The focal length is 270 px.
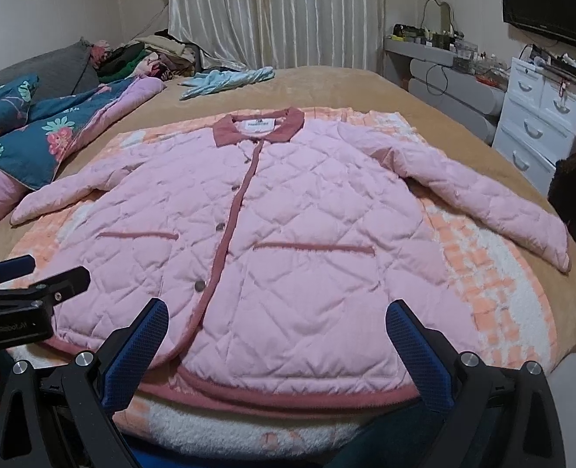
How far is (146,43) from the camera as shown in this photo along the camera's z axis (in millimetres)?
1689

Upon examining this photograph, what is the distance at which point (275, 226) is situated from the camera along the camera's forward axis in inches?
13.79

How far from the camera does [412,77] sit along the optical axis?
7.079 ft

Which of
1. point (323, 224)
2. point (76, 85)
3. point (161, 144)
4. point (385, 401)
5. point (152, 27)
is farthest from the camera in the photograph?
point (152, 27)

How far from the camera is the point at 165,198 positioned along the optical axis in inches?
16.49

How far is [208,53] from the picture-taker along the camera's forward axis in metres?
2.281

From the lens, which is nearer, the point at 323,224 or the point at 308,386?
the point at 308,386

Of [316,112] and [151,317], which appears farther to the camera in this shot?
[316,112]

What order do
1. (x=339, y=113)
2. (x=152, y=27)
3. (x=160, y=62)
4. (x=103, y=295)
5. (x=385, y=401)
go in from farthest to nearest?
(x=152, y=27) > (x=160, y=62) > (x=339, y=113) > (x=103, y=295) > (x=385, y=401)

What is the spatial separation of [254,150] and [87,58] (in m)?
2.193

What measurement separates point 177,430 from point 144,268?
7.65 inches

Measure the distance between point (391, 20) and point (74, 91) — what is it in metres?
3.165

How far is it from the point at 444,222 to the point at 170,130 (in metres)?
0.794

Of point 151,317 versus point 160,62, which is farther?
point 160,62

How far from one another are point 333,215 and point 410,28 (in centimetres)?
306.5

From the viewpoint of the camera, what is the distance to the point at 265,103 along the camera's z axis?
0.887 m

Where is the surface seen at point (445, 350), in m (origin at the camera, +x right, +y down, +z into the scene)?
(0.056, 0.041, 0.076)

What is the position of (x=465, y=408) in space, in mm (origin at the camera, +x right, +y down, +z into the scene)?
(48, 47, 48)

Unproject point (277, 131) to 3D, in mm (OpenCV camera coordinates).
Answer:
(-24, -241, 600)

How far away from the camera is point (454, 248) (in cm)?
33.7

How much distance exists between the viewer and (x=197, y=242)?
1.079ft

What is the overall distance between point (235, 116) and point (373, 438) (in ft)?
2.520

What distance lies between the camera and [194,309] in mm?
251
